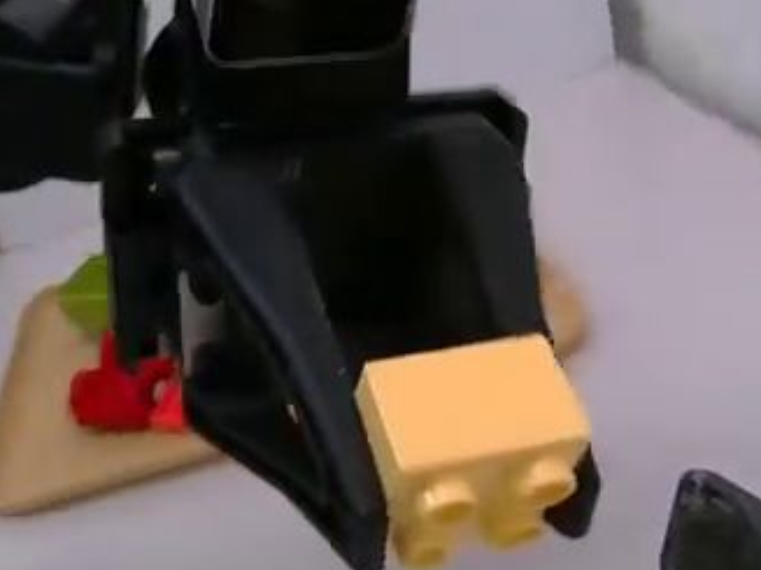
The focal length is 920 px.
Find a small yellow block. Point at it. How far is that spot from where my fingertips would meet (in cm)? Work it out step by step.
Where the fingertips would meet: at (265, 526), depth ~ 9.5 cm
Small yellow block: at (475, 426), depth ~ 13.9 cm
Ahead = object depth - fingertip depth = 13.9 - 9.5 = 4.4 cm
Right of the fingertips ~ 3.2 cm
Down from the fingertips ~ 0.1 cm
Straight-line distance = sqrt(ahead**2 + right**2 + down**2) = sqrt(4.4**2 + 3.2**2 + 0.1**2) = 5.4 cm
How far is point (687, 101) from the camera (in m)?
0.76
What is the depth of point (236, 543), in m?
0.46
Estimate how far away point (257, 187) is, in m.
0.18
